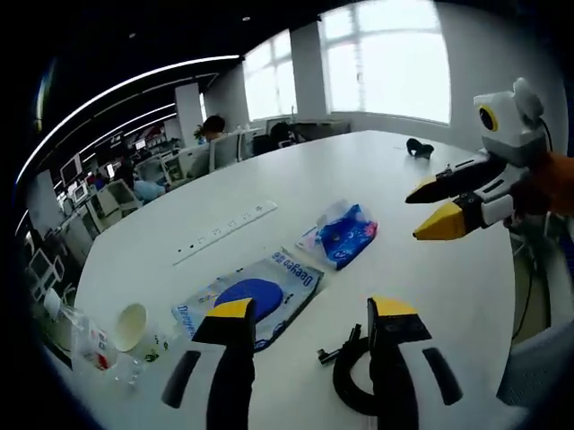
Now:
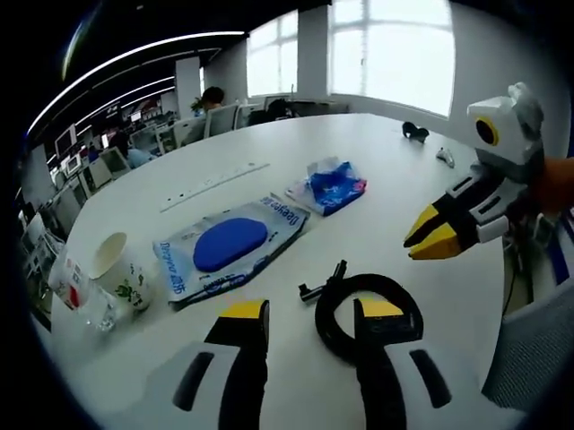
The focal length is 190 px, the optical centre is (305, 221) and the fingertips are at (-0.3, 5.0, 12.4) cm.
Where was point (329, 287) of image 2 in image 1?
[345, 349]
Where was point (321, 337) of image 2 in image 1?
[339, 395]
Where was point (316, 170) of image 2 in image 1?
[325, 222]
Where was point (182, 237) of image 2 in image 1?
[199, 300]
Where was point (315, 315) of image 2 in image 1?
[333, 376]
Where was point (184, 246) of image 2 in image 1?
[202, 310]
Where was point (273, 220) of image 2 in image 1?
[287, 281]
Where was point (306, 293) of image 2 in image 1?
[324, 357]
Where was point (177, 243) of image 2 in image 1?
[194, 306]
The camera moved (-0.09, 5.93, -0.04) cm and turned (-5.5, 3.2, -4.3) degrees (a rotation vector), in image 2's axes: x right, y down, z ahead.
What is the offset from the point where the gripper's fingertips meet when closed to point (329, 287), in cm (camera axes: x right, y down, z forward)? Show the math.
In image 1: (345, 349)
Lens distortion: too large to triangulate
Estimated depth ≈ 18.2 cm
Right of the camera ≈ 2.4 cm
Down from the camera ≈ 6.6 cm
Offset = (right, down, depth) − fingertips = (2.4, 6.6, 18.2) − (-0.3, 5.0, 12.4) = (2.7, 1.6, 5.8) cm
Between the fingers? no
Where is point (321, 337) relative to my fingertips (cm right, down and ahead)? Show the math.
In image 1: (339, 395)
Lens distortion: too large to triangulate
Estimated depth ≈ 15.3 cm
Right of the camera ≈ 1.5 cm
Down from the camera ≈ 10.9 cm
Offset = (right, down, depth) − fingertips = (1.5, 10.9, 15.3) − (-0.3, 5.0, 12.4) = (1.8, 5.9, 2.9) cm
Between the fingers? no
